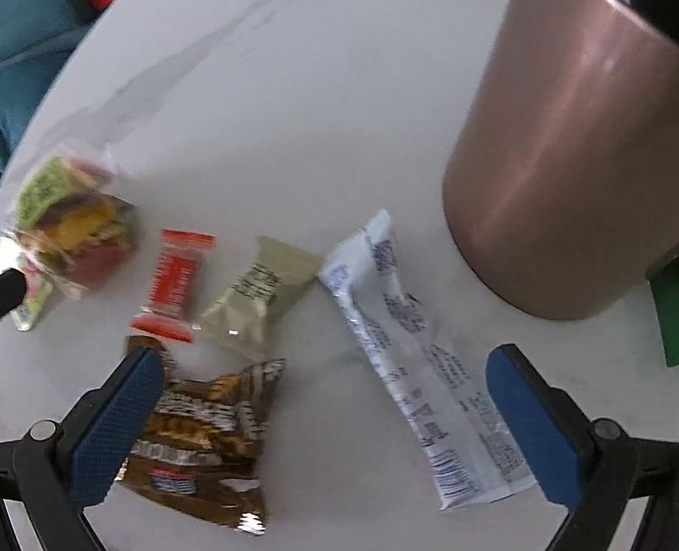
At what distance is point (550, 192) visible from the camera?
0.123 meters

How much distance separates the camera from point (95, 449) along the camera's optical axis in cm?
6.7

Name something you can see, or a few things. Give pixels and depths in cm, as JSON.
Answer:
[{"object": "red bar", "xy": [174, 279], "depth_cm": 18.8}, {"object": "white pouch", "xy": [417, 367], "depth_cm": 16.3}, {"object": "beige packet", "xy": [259, 295], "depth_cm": 18.2}, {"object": "brown foil bag", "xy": [206, 436], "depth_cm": 15.0}]

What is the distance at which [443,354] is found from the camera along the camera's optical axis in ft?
0.563

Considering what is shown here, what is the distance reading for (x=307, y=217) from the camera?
0.216 metres

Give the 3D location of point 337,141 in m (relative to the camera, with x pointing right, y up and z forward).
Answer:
(-0.001, 0.086, 0.236)

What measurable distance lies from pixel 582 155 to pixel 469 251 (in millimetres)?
99

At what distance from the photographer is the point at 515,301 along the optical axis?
0.617 ft

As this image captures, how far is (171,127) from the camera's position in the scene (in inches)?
9.66

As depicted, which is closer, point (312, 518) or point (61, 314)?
point (312, 518)

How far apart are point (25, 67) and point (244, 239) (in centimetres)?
86.7

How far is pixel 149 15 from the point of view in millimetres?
315

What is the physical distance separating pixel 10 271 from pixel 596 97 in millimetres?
230

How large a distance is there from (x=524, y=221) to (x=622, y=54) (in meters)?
0.085

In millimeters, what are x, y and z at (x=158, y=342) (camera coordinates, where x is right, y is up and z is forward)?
(-94, -37, 183)

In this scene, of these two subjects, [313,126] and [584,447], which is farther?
[313,126]

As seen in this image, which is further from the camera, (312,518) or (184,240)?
(184,240)

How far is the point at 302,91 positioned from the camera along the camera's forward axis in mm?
254
